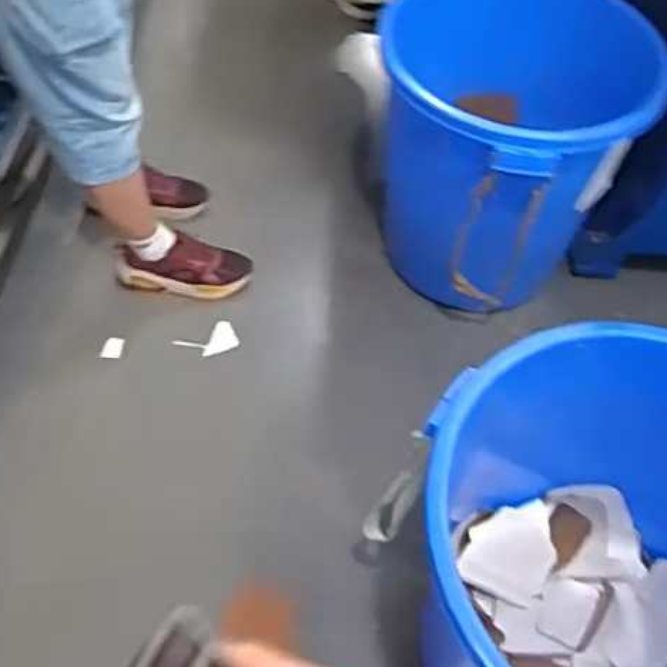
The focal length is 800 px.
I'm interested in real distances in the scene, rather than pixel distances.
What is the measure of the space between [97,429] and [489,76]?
42.69 inches

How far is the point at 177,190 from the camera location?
1.906 m

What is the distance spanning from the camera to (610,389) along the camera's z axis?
134.5 centimetres

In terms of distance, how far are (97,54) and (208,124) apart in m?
0.822

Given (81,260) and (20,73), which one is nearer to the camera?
(20,73)

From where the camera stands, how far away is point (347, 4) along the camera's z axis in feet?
7.650

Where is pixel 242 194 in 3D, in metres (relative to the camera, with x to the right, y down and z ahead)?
(-0.223, -0.346, 1.942)

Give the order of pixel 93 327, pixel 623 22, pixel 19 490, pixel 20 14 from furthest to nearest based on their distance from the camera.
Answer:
1. pixel 93 327
2. pixel 19 490
3. pixel 623 22
4. pixel 20 14

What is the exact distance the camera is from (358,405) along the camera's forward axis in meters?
1.631

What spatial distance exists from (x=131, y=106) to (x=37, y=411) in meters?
0.635

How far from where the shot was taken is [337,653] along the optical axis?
148.1 cm

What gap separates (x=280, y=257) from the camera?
5.866 ft

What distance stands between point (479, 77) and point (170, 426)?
969 millimetres

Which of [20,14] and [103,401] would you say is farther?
[103,401]

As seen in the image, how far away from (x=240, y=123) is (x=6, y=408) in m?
0.997

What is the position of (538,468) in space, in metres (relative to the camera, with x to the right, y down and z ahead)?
(0.371, 0.239, 1.477)

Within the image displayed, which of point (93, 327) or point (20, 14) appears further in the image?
point (93, 327)

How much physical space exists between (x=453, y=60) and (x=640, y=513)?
37.50 inches

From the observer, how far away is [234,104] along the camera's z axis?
2.262 m

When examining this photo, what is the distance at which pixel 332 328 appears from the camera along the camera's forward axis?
169.1cm

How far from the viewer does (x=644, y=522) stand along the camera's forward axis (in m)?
1.325

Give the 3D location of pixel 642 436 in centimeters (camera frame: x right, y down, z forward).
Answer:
(49.8, 16.2, 130.7)

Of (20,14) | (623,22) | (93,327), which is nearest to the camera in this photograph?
(20,14)
